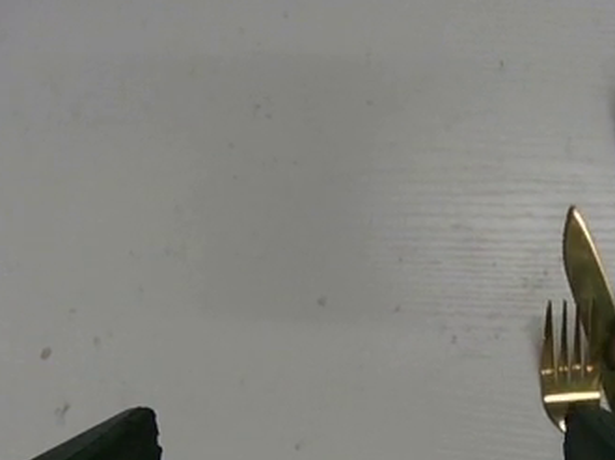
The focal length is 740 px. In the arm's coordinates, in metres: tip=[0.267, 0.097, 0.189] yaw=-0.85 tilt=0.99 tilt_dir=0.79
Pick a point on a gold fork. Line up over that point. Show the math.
Gold fork: at (569, 362)
Where the gripper would land: (417, 415)
Gap right in the image: about 0.064 m
Gap up in the image: about 0.021 m
Image right, in the arm's axes = (cos(yaw), sin(yaw)) = (cos(-0.85), sin(-0.85)) = (0.660, -0.751)
Image up, in the arm's axes = (-sin(yaw), cos(yaw)) = (0.751, 0.660)
Move = gap right * image right + gap up * image up = 0.064 * (0.660, -0.751) + 0.021 * (0.751, 0.660) = (0.058, -0.034) m
Target = tip + move = (0.267, 0.097) + (0.058, -0.034) = (0.325, 0.063) m
Distance to move = sqrt(0.058^2 + (-0.034)^2) = 0.067 m
Lined up before the move (within 0.02 m)? 0.067 >= 0.02, so no
